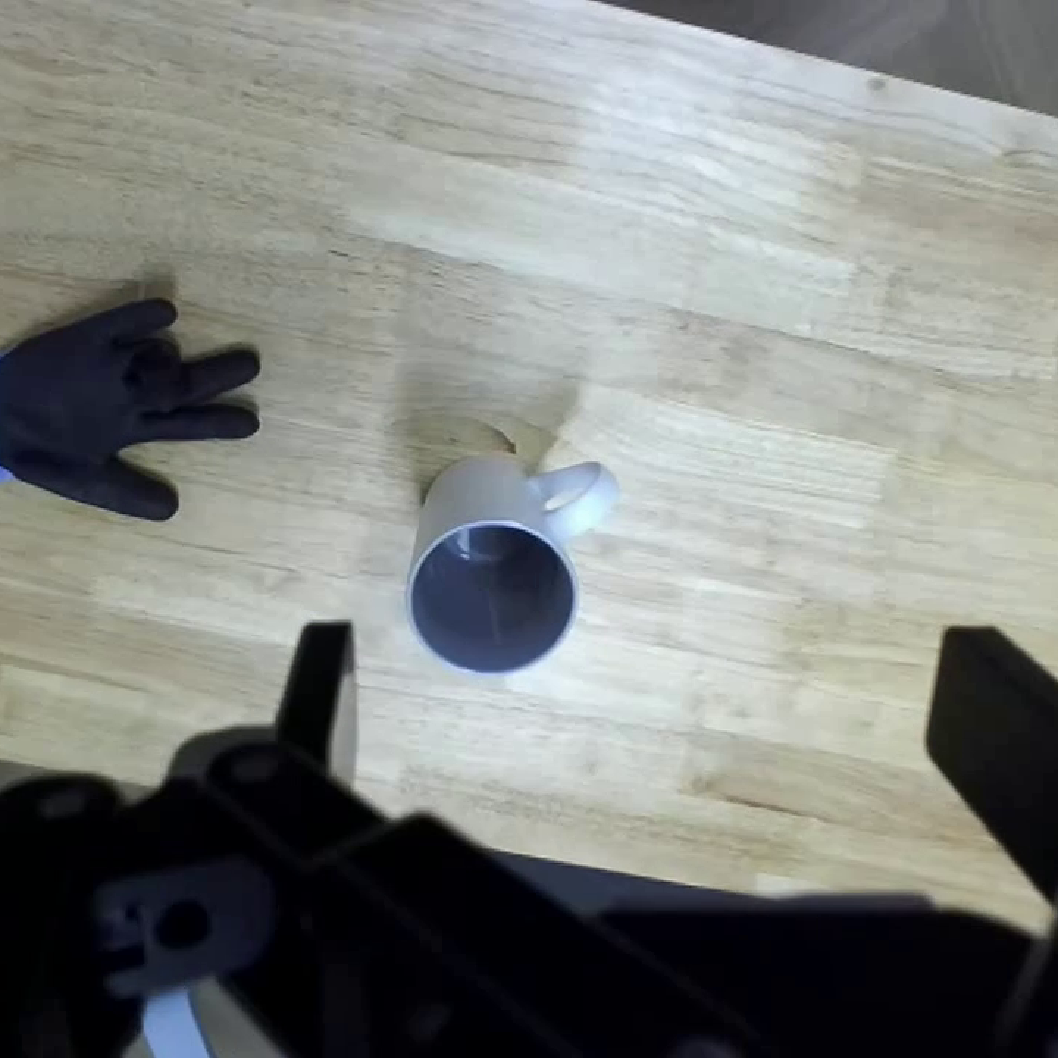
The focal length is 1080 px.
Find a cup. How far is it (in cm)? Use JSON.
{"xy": [491, 581], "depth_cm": 62.0}
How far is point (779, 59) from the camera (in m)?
0.554
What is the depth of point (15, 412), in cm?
60.3
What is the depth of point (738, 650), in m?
0.677
